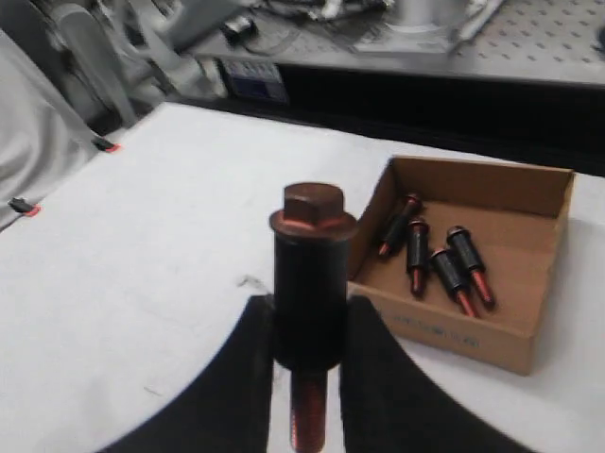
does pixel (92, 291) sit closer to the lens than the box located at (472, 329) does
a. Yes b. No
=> b.
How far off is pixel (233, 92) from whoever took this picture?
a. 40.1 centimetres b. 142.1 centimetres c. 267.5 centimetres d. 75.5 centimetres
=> d.
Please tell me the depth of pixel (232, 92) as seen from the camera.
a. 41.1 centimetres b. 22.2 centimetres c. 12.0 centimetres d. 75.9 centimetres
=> d.
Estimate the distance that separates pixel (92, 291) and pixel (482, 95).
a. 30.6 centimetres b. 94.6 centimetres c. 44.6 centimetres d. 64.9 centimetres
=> c.
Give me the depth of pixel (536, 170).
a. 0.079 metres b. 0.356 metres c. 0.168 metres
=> b.
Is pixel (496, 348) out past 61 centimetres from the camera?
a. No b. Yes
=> a.
